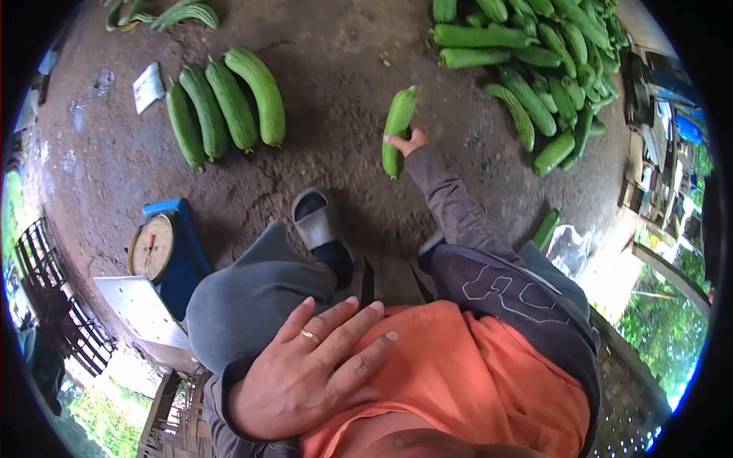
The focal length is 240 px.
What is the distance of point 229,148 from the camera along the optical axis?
1.436 feet

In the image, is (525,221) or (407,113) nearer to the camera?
(407,113)

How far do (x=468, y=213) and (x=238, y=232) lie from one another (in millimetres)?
548

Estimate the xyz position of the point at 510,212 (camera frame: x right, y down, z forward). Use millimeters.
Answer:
(489, -58, 669)

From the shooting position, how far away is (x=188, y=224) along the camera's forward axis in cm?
51.6

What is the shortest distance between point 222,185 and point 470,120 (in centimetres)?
64.5

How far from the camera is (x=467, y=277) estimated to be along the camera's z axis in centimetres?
32.5

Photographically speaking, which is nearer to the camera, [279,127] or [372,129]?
[279,127]

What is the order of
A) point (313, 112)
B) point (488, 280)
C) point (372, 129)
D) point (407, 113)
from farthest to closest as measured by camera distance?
point (372, 129), point (313, 112), point (407, 113), point (488, 280)

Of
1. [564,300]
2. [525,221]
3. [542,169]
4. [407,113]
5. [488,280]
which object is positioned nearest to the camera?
[564,300]

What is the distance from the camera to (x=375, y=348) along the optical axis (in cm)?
15.5

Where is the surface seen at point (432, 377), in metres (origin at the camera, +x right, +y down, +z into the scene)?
(0.061, 0.130, 0.171)

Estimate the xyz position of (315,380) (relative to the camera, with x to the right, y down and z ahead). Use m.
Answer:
(-0.032, 0.102, 0.132)

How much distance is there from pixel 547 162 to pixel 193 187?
3.341 ft

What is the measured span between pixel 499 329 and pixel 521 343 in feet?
0.113

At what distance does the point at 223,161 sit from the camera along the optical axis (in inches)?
18.13

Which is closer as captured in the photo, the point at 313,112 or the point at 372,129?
the point at 313,112

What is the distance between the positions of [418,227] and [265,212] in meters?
0.411

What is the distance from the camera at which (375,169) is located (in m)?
0.543

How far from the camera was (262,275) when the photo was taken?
0.233m

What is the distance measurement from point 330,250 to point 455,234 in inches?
11.31

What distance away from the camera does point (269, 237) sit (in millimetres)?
327

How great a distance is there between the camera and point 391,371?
7.41 inches
